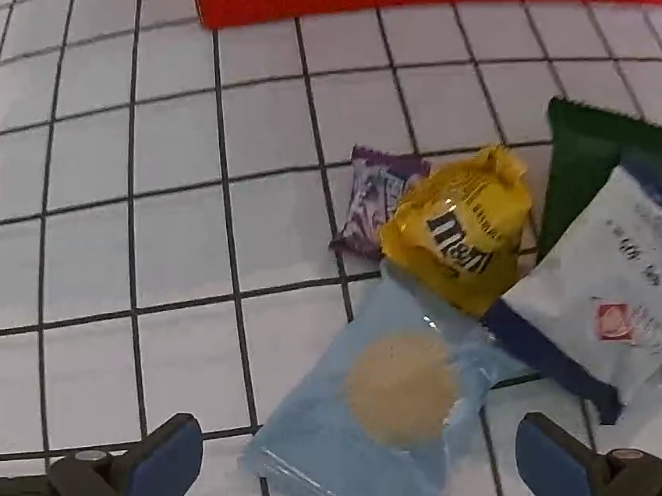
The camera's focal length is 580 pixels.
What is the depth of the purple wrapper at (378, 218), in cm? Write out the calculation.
True span ≈ 3.9 cm
Opposite edges: (370, 260), (392, 155)
Span in the image = √((392 - 370)² + (260 - 155)²) = 107 px
Distance from the camera = focal length · true span / span in the image = 580 · 3.9 / 107 = 21.1 cm
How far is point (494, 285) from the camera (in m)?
0.191
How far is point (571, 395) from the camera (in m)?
0.198
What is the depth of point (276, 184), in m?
0.220
